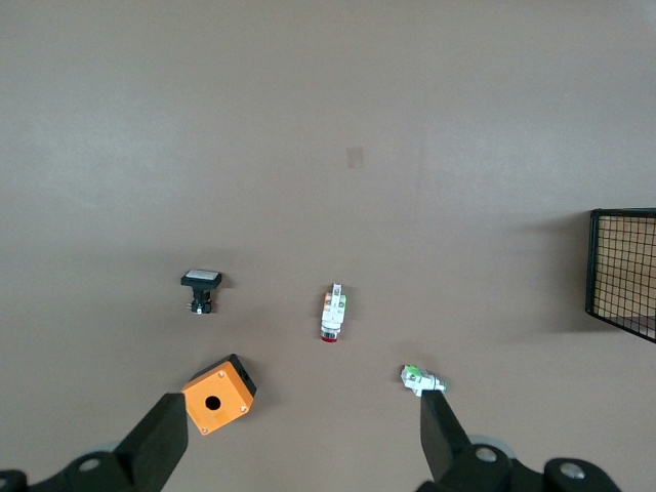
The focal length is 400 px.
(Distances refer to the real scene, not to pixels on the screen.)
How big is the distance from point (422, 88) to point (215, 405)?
0.53 m

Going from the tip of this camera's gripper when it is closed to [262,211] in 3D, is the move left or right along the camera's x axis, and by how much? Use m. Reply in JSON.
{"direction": "left", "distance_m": 0.089}

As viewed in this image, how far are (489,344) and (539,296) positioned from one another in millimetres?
104

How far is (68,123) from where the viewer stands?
563 mm

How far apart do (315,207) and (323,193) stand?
0.078ft

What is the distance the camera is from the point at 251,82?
1.822 ft

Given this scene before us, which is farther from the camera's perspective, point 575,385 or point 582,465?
point 575,385

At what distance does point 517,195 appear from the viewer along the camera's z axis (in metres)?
0.57

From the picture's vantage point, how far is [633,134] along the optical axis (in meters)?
0.56

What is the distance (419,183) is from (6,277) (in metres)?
0.63

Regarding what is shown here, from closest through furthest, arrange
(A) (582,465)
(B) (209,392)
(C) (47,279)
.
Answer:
(A) (582,465)
(B) (209,392)
(C) (47,279)

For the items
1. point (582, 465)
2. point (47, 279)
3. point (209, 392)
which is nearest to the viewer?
point (582, 465)

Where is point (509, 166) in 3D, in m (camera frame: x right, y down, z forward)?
(0.257, -0.121, 0.570)

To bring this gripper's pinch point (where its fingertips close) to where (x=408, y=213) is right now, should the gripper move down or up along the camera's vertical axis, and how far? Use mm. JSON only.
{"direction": "up", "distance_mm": 116}

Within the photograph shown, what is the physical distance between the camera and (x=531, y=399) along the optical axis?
615 mm

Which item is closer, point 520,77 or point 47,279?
point 520,77

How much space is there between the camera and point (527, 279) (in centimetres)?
59.1

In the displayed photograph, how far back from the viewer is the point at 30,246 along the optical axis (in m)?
0.59

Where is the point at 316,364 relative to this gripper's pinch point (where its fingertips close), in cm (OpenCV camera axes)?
(-1.3, 11.2, 44.4)

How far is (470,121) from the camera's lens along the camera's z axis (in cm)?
56.2

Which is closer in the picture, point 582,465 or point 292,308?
point 582,465

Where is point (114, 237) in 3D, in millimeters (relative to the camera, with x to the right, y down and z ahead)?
(-321, -19, 584)

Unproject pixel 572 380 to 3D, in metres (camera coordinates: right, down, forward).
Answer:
(0.374, 0.202, 0.611)

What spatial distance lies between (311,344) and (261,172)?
267mm

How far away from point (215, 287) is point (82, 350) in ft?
0.79

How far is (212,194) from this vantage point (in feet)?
1.89

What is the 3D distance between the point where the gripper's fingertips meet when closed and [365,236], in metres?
0.43
